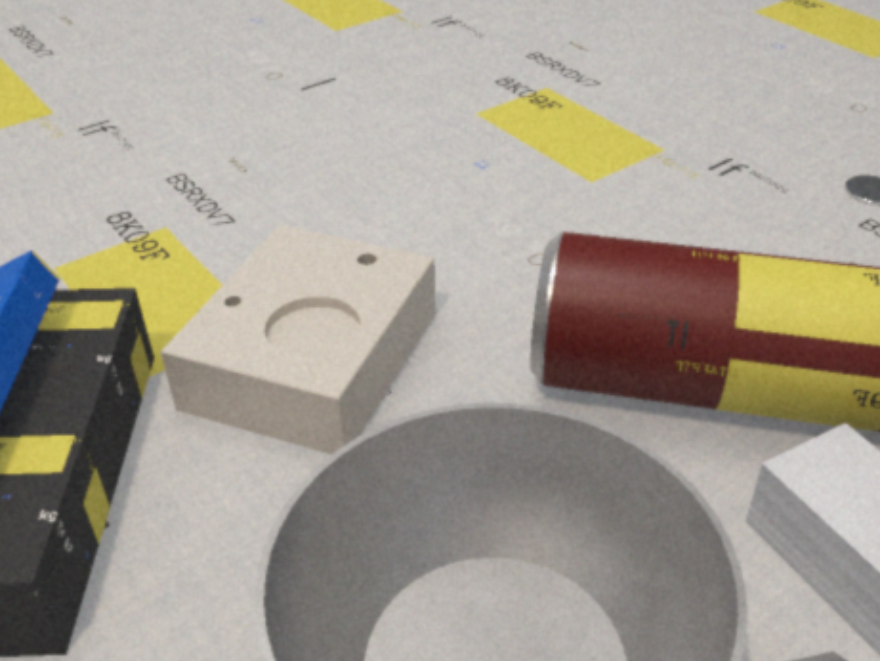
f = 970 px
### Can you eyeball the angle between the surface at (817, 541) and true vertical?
around 0°

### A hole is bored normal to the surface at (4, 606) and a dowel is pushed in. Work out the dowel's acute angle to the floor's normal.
around 90°

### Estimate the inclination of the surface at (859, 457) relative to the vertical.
around 90°

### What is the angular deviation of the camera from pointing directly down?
around 51°

